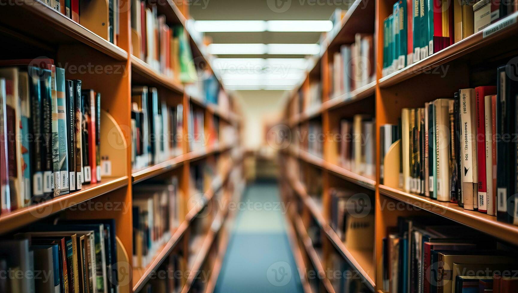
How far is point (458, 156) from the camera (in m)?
0.757
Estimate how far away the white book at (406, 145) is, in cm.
99.0
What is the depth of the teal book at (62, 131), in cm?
69.7
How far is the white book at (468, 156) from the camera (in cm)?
72.8
